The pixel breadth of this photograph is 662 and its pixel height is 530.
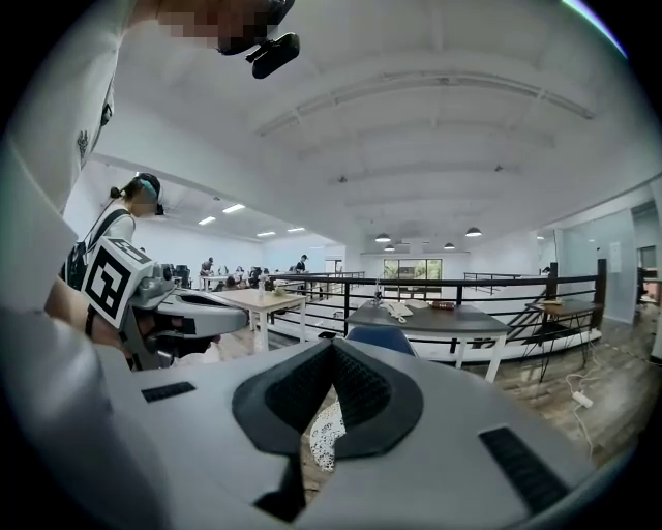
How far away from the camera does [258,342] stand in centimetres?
213.7

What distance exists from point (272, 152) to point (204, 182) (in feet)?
5.08

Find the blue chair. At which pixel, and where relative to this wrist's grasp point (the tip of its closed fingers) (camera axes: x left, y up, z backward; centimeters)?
(382, 339), offset (-27.7, -36.0, -68.0)

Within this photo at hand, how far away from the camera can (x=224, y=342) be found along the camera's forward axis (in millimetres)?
2000

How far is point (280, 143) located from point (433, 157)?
3506 millimetres

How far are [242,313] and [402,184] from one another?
5.35 meters

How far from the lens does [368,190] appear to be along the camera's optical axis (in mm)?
4876

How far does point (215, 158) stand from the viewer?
65.58 inches

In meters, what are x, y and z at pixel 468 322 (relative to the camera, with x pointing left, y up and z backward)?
(-1.030, -0.449, -0.931)

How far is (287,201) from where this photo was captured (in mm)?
3184

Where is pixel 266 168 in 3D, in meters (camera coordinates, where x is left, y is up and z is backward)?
(1.241, 1.781, -2.529)

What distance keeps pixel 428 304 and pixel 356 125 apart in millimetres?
3159

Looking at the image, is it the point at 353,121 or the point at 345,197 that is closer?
the point at 353,121

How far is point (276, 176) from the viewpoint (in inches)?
110.20

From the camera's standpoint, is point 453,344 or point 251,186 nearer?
point 453,344

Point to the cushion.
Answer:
[326,430]

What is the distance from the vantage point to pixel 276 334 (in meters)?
2.45

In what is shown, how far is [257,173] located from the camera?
237.0cm

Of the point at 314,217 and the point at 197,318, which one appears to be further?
the point at 314,217
